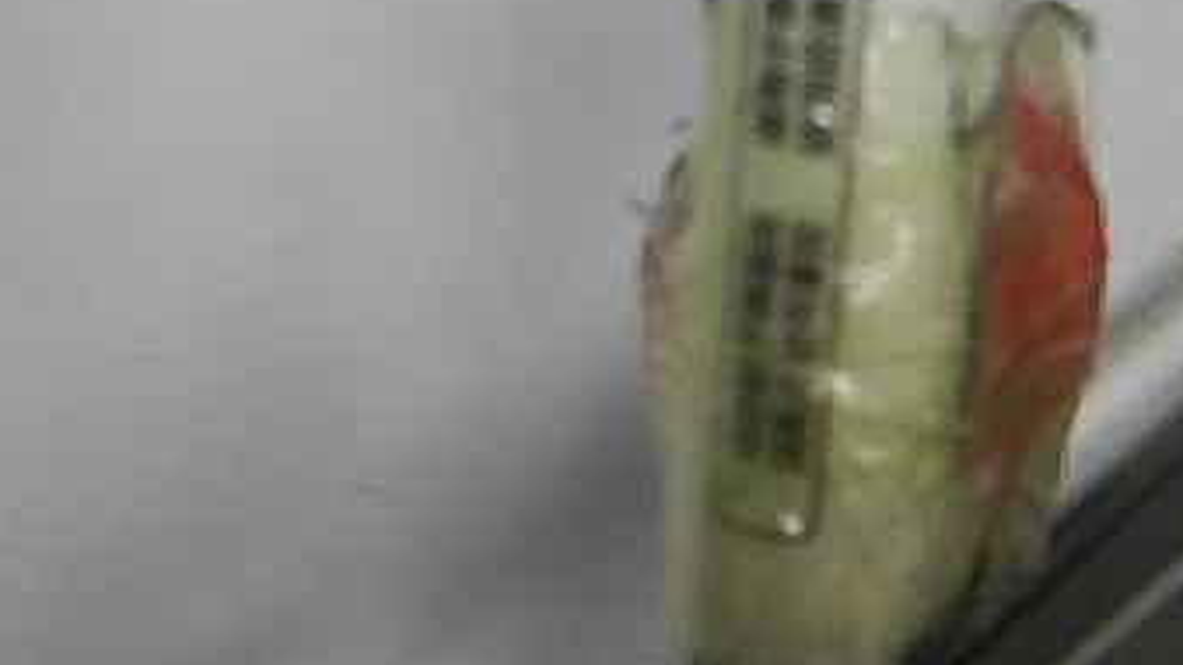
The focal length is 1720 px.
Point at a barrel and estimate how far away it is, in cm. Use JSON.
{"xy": [831, 257], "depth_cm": 8.4}
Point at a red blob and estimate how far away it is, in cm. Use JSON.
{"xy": [1048, 257], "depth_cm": 9.6}
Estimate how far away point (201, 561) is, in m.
0.17
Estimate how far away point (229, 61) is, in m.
0.15
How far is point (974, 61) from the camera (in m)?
0.08
